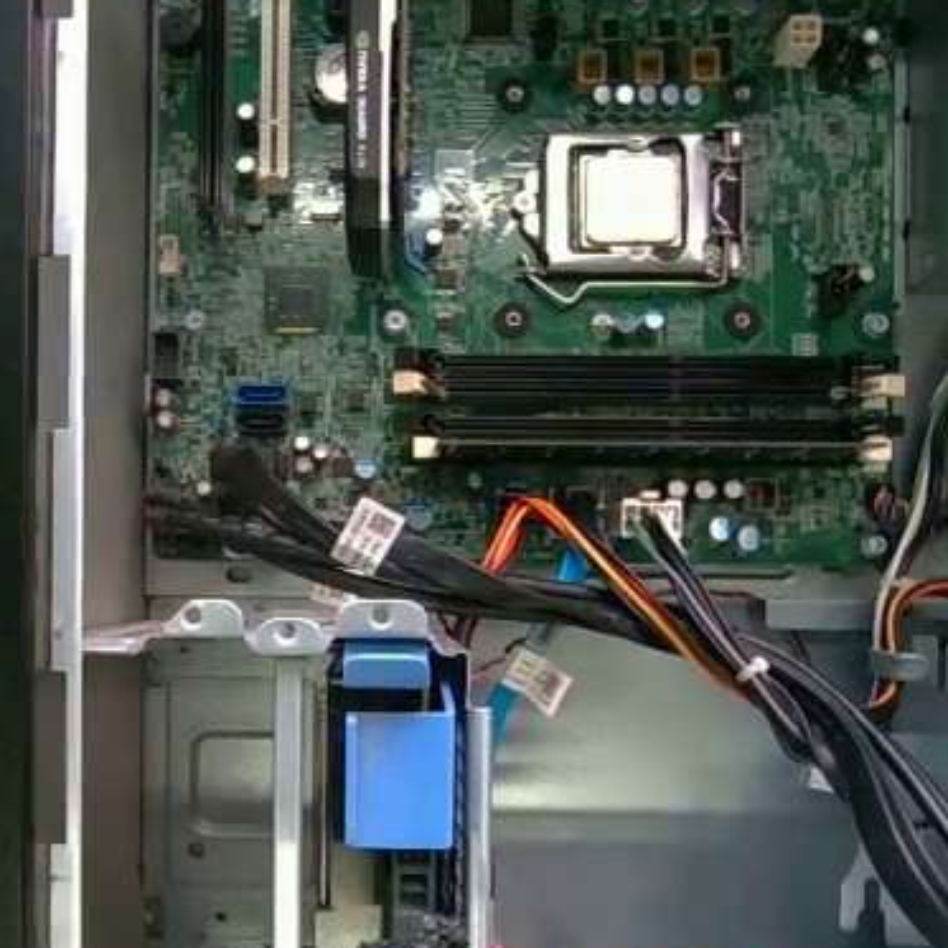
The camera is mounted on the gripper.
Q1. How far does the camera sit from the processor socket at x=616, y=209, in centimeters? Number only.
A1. 32.5

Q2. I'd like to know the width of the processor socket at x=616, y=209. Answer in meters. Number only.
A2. 0.049

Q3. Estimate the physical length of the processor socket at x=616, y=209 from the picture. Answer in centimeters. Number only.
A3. 7.2

